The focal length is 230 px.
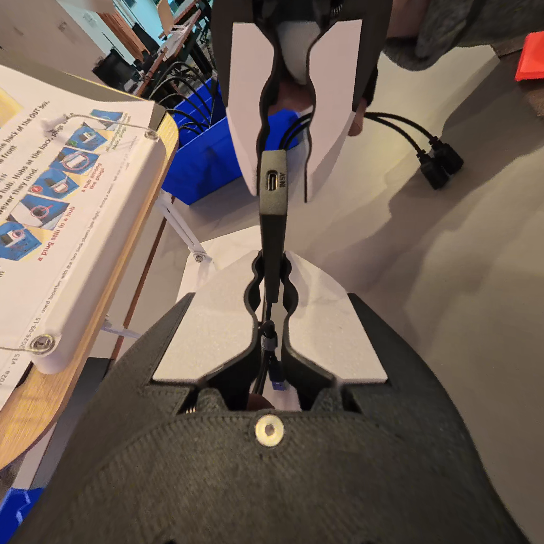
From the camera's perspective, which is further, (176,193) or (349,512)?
(176,193)

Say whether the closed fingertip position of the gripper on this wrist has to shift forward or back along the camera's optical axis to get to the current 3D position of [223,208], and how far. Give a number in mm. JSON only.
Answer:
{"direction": "forward", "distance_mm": 281}

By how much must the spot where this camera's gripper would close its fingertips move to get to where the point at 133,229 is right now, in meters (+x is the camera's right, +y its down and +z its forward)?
(-0.119, -0.026, 0.053)

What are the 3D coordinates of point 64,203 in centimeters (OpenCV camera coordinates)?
(-16.8, -5.5, 18.4)

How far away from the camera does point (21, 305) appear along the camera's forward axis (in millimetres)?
150

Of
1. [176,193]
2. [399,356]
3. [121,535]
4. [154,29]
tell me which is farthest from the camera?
[154,29]

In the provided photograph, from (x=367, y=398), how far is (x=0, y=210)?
0.265m

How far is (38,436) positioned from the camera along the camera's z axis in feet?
0.432

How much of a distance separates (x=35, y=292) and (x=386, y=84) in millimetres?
488

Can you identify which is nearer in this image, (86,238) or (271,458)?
(271,458)

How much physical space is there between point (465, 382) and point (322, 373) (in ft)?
0.562

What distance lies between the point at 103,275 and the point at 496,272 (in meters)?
0.305

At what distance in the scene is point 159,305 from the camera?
0.396 m

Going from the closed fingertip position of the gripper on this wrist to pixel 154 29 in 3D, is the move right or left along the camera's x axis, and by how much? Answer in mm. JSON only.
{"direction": "left", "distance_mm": 2258}

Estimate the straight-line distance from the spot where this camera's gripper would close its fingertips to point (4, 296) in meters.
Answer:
0.178

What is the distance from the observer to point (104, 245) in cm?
16.4

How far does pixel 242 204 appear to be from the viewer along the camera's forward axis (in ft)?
1.316

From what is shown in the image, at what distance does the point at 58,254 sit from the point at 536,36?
1897 mm

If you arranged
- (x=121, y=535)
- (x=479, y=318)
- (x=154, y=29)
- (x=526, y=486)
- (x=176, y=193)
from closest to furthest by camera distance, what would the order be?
(x=121, y=535) → (x=526, y=486) → (x=479, y=318) → (x=176, y=193) → (x=154, y=29)

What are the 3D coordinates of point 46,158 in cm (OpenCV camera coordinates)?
(-19.4, -9.8, 19.6)

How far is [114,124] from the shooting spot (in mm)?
223

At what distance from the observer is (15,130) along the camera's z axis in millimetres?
198

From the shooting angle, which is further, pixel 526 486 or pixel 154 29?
pixel 154 29

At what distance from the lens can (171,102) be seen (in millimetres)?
2771

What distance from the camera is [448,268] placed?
0.666 ft

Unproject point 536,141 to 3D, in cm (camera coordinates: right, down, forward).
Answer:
(24.5, -12.1, 21.1)

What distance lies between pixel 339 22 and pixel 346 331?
0.519 feet
